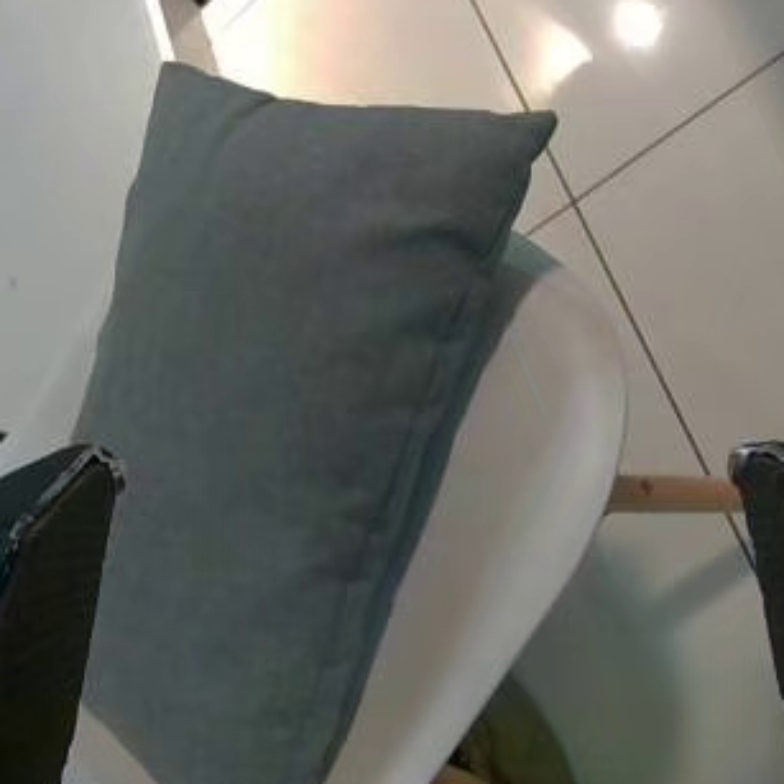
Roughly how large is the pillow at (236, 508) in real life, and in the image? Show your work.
True size ≈ 37.6 cm
Endpoints: (158, 779), (354, 107)
Apparent size = √((354 - 158)² + (779 - 107)²) = 700 px
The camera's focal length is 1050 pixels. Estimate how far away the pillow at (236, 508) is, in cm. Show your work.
Distance from the camera = focal length × true size / apparent size = 1050 × 37.6 / 700 = 56.4 cm
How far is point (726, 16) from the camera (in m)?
0.94
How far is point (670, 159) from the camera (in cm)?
96.3
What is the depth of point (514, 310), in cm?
57.1
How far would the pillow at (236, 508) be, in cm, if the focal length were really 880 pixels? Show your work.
Distance from the camera = focal length × true size / apparent size = 880 × 37.6 / 700 = 47.3 cm
